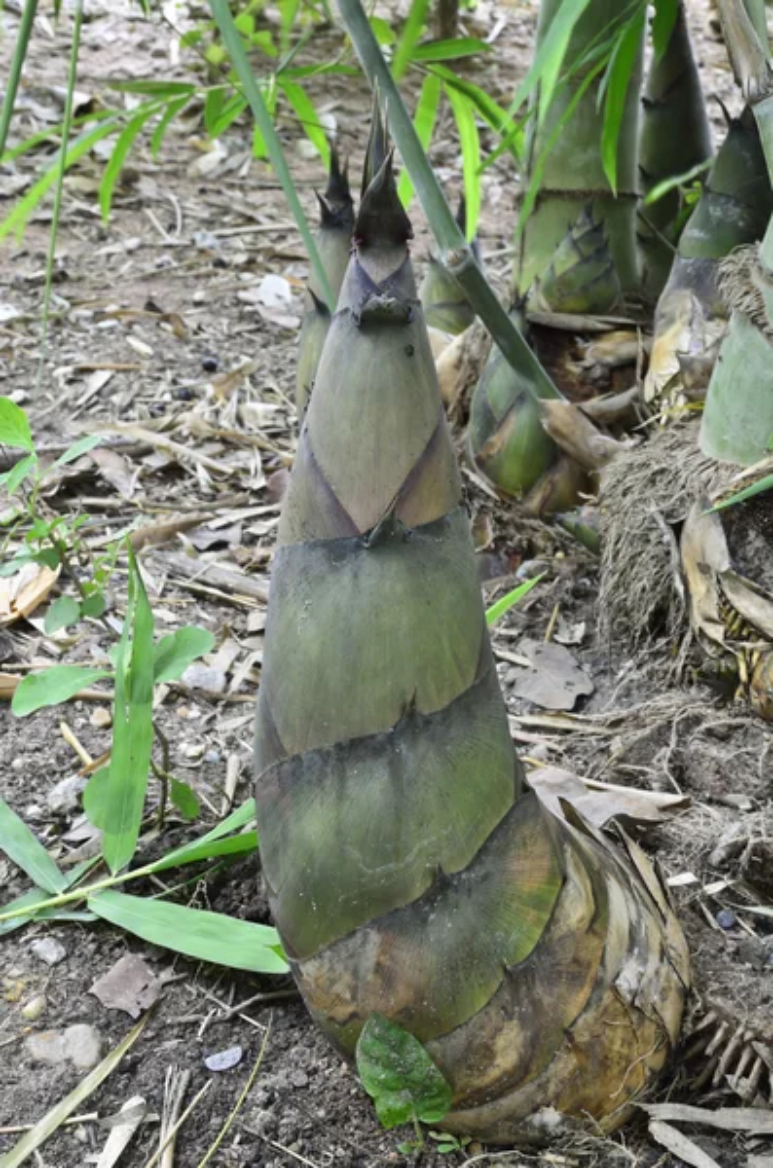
[INFO] physical length of the dry fallen leaf located at (604,799): 6 cm
[INFO] est. length of the bamboo leaf located at (129,725): 12 cm
[INFO] the bamboo leaf located at (129,725) to the dry fallen leaf located at (604,799) dist: 20 cm
